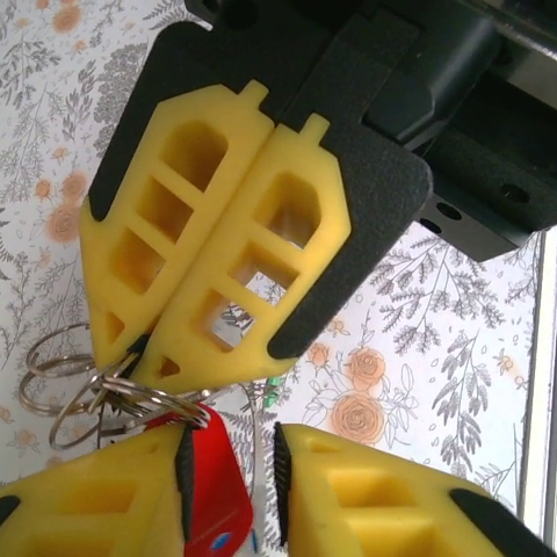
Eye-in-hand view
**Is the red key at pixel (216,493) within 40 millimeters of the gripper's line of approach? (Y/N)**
Y

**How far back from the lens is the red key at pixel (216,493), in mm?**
103 millimeters

